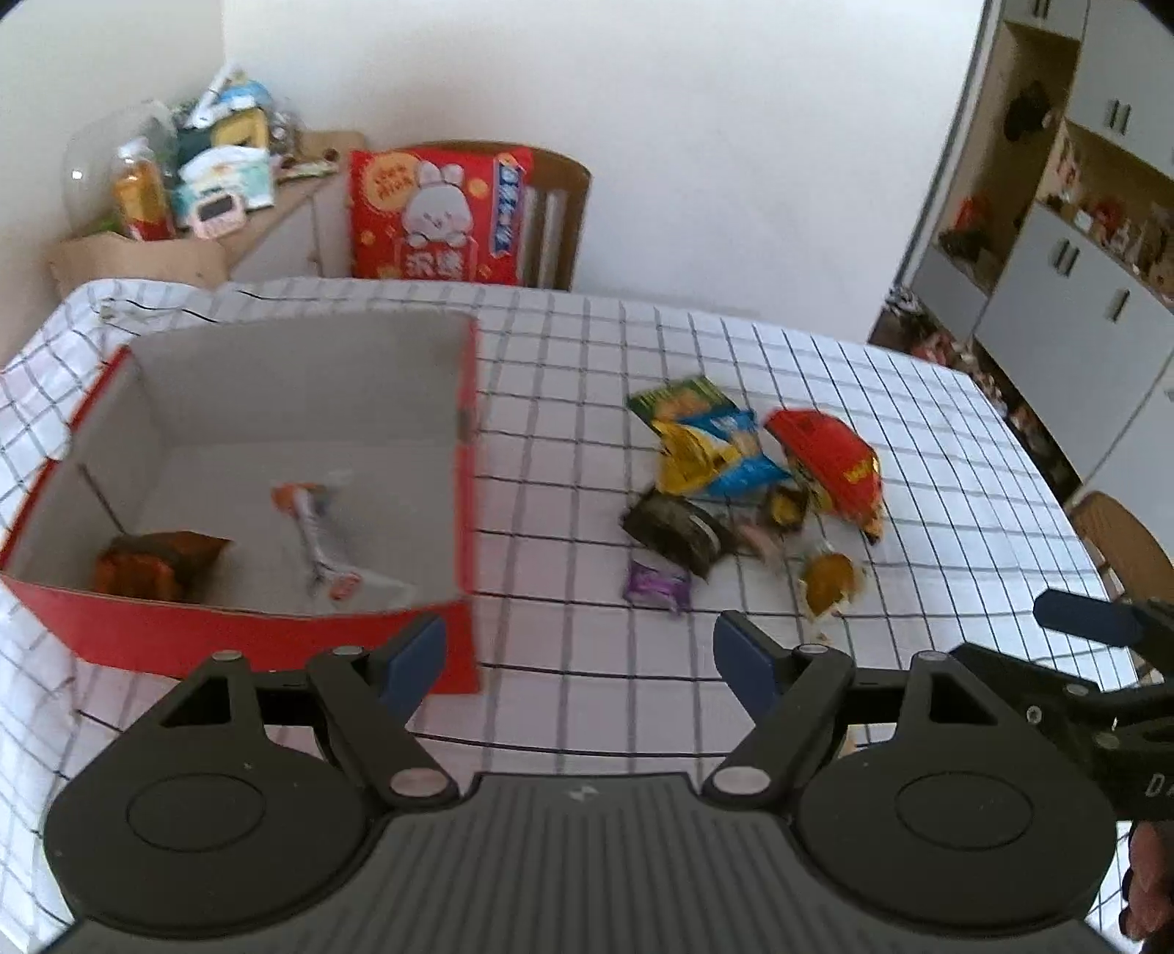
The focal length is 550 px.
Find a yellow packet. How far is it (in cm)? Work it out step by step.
Position in the image: (695, 455)
Edge pixels: (660, 458), (739, 449)
Size in pixels = √((739 - 660)² + (458 - 449)²) = 80 px
Actual size ≈ 5.7 cm
Distance from the camera = focal length · actual size / size in pixels = 550 · 5.7 / 80 = 39.2 cm
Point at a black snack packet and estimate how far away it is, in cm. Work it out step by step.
Position in the image: (674, 528)
Edge pixels: (633, 505), (723, 556)
Size in pixels = √((723 - 633)² + (556 - 505)²) = 103 px
Actual size ≈ 6.6 cm
Distance from the camera = focal length · actual size / size in pixels = 550 · 6.6 / 103 = 35.2 cm
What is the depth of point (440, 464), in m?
0.383
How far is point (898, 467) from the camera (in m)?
0.452
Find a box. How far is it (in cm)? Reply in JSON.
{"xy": [193, 422], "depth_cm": 34.8}
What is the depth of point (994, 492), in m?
0.451
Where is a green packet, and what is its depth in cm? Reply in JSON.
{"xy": [690, 395], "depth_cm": 45.7}
